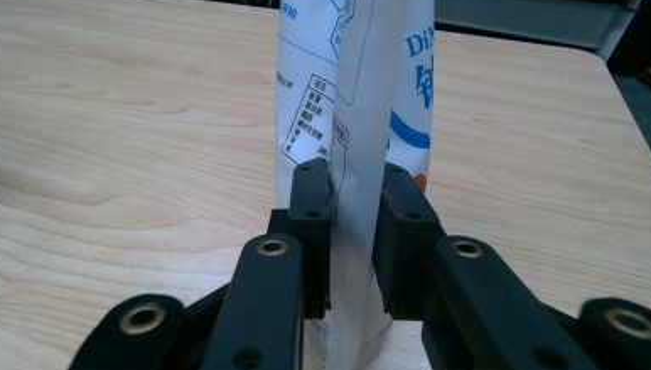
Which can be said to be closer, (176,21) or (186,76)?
(186,76)

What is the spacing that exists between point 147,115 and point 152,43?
0.14 meters

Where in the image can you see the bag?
[358,85]

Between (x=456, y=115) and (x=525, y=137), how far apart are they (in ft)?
0.17

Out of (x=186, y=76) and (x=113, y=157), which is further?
(x=186, y=76)

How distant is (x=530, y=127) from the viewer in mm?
279

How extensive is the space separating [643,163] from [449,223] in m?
0.15

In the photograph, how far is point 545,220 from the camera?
212 mm

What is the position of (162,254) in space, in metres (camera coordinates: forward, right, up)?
(0.191, -0.085, -0.036)

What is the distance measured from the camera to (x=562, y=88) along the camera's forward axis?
1.052ft

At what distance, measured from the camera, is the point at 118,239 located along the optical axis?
0.645 ft

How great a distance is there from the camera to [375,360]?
154 mm

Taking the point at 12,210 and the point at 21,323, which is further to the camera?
the point at 12,210

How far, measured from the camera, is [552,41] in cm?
136.7

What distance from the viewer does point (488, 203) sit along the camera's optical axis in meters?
0.22

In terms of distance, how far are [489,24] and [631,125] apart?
1325mm

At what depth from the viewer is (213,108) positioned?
0.951 ft

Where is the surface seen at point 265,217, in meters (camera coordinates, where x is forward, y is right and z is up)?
(0.210, -0.034, -0.018)
